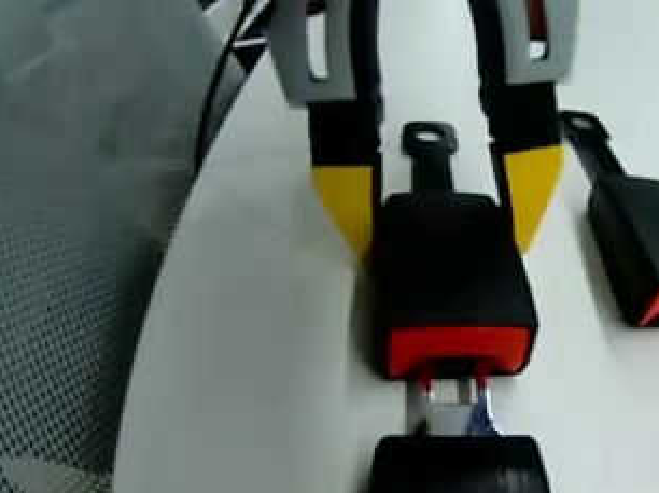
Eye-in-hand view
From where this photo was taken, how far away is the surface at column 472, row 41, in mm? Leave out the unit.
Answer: 339
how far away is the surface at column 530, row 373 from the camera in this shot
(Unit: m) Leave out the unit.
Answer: 0.143
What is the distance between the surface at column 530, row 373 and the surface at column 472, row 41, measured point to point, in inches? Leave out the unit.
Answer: 11.6
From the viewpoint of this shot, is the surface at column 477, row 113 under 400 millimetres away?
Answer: Yes.
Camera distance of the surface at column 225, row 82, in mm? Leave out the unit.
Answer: 310
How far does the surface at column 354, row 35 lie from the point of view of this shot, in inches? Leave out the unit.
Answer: 5.3
